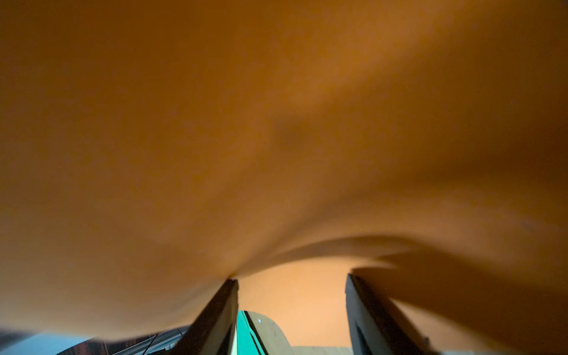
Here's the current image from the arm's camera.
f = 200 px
Given the surface at (337, 306) and the surface at (386, 320), return the one closer to the camera.
A. the surface at (386, 320)
B. the surface at (337, 306)
A. the surface at (386, 320)
how far away is the surface at (423, 307) from the camera in this shot
A. 2.7 cm
B. 4.4 cm
C. 7.4 cm
D. 12.3 cm
C. 7.4 cm
Find the depth of the surface at (422, 298).
A. 7.4 cm
B. 13.4 cm
A. 7.4 cm
depth check: the surface at (242, 269) vs the surface at (387, 278), which is farther
A. the surface at (242, 269)
B. the surface at (387, 278)
A. the surface at (242, 269)
Let me know the depth of the surface at (345, 338).
A. 3.9 cm
B. 6.4 cm
C. 10.4 cm
D. 2.4 cm
C. 10.4 cm
Any idea how far the surface at (423, 307) is from the surface at (345, 338)?
A. 5.0 cm
B. 7.5 cm
A. 5.0 cm
Measure how far the surface at (337, 306) and the surface at (387, 278) are from each other.
A. 1.8 cm
B. 0.8 cm
C. 8.6 cm
D. 3.9 cm
D. 3.9 cm
